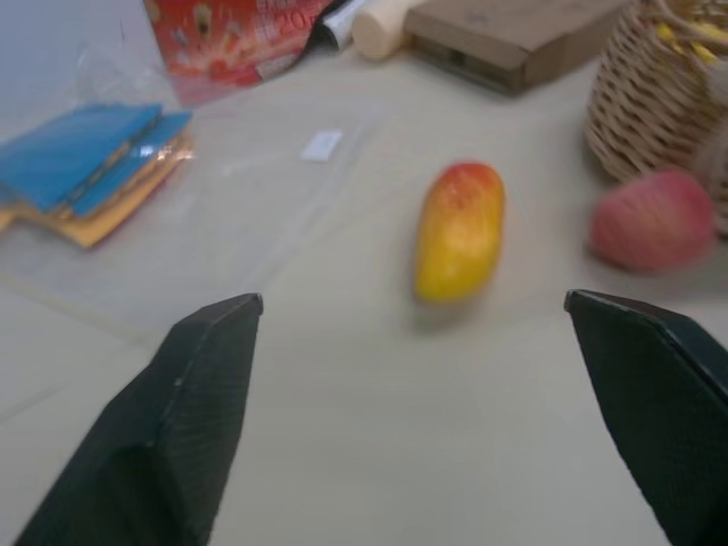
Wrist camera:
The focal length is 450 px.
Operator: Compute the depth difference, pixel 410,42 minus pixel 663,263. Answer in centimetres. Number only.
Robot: 30
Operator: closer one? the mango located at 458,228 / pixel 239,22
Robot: mango located at 458,228
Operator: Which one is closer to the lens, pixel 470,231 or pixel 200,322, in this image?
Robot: pixel 200,322
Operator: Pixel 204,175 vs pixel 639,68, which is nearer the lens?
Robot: pixel 639,68
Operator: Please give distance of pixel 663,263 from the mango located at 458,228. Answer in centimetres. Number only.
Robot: 11
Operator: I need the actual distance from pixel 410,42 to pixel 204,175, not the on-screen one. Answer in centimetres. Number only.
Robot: 31
